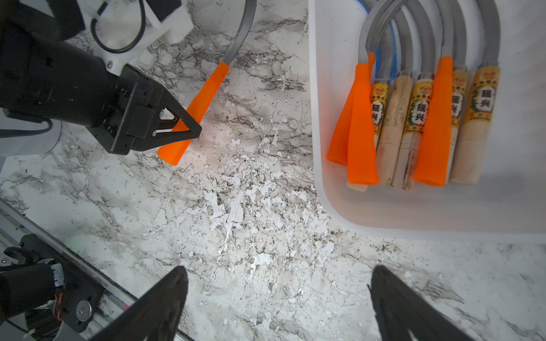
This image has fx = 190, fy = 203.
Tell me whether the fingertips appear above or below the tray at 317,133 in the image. below
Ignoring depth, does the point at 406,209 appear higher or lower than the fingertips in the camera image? higher
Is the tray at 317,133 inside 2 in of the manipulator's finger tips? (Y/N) N
